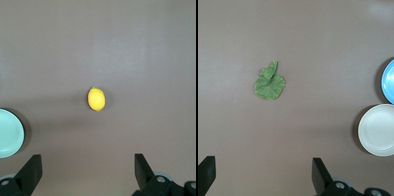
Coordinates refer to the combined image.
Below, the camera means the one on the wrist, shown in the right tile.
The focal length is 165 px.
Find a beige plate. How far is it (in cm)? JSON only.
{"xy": [383, 129], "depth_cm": 62.4}
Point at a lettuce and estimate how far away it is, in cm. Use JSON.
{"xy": [269, 85], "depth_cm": 61.6}
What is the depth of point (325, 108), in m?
0.626
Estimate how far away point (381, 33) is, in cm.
60.5
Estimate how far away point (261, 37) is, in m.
0.609
